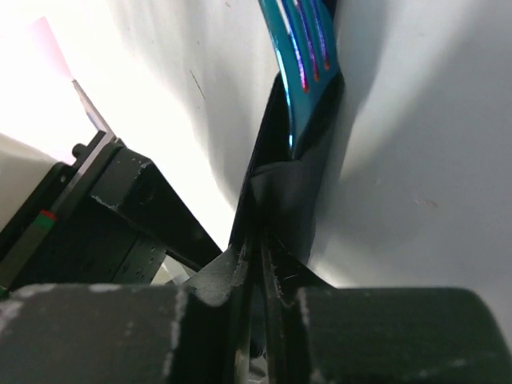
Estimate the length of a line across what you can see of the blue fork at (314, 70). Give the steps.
True span ~ 1.6 cm
Endpoints: (281, 78), (338, 65)
Span in the image = sqrt((338 - 281)**2 + (78 - 65)**2) = 58 px
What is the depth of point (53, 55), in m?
0.597
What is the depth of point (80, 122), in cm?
72.2
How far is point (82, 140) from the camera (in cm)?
75.3
